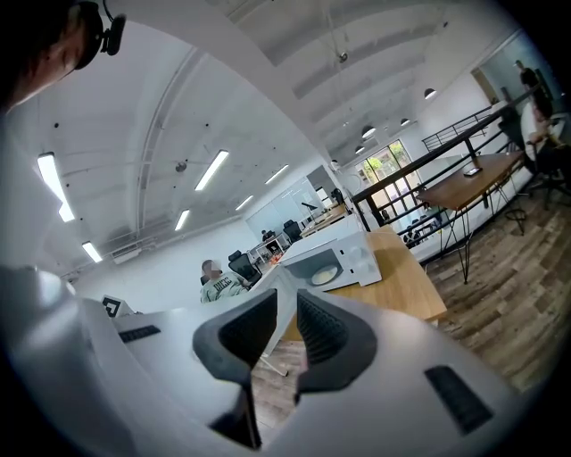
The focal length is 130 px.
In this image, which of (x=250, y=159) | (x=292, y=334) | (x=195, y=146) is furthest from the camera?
(x=250, y=159)

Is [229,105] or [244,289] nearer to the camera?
[244,289]

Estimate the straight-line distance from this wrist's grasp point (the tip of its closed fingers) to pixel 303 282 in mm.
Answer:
725

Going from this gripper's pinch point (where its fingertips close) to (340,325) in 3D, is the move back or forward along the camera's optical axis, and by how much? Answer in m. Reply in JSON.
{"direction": "back", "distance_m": 0.049}

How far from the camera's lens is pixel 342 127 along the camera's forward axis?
3.947 m

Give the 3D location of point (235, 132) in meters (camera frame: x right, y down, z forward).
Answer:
(-1.213, -2.229, 2.704)

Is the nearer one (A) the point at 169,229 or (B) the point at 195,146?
(B) the point at 195,146

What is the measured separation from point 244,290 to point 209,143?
3.165m

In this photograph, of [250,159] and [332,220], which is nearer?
[332,220]

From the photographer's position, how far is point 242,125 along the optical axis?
261.2 centimetres

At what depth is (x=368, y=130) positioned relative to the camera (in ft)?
10.061

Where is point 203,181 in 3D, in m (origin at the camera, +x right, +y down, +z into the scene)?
(-1.805, -0.983, 2.607)

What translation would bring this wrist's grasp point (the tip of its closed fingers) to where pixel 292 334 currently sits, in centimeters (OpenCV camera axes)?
(3.2, 40.8, 37.9)

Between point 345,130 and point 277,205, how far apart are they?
4155 millimetres

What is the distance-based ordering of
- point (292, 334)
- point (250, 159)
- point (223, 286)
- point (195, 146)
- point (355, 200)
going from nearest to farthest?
point (292, 334) → point (355, 200) → point (223, 286) → point (195, 146) → point (250, 159)

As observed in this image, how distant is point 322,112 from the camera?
3059 millimetres

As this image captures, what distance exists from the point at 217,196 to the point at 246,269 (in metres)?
3.479

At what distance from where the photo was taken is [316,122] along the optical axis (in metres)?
3.378

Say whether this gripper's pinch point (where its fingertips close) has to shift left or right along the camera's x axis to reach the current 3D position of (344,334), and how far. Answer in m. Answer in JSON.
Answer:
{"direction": "right", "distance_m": 0.036}

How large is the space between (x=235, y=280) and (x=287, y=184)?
15.764 feet

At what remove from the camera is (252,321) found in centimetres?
7.5

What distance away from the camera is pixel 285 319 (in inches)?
22.28

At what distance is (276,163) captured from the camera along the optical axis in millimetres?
4925

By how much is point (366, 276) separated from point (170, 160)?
3819 mm

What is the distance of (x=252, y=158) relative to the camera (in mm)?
4034

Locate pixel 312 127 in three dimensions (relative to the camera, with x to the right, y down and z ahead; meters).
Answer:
(0.398, -1.497, 1.743)

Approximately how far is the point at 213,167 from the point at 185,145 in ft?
2.999
